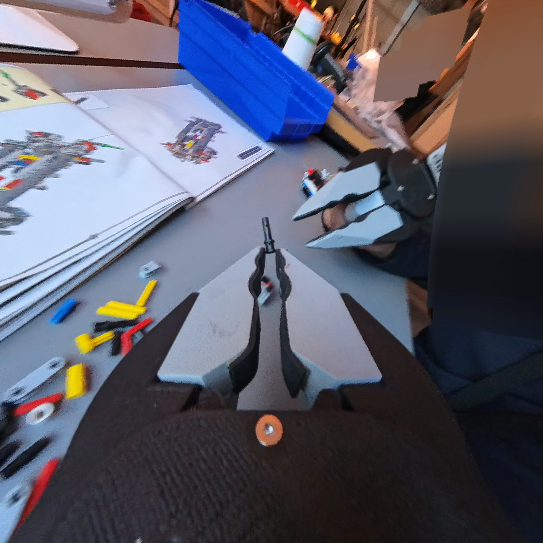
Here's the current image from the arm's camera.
Prompt: Pixel (361, 56) and pixel (6, 94): which is further from the camera?
Response: Pixel (361, 56) is further away.

Prompt: Which is closer to where the photo was taken from, pixel (92, 389) or pixel (511, 431)?
Response: Closer: pixel (92, 389)

Prompt: From this vantage point, how far off is pixel (248, 86)?
Response: 0.418 meters from the camera.

Prompt: Range to pixel (435, 433)?
Response: Approximately 0.053 meters.

Prompt: I'd like the distance from the camera to pixel (112, 100).
Response: 0.289 meters or so.

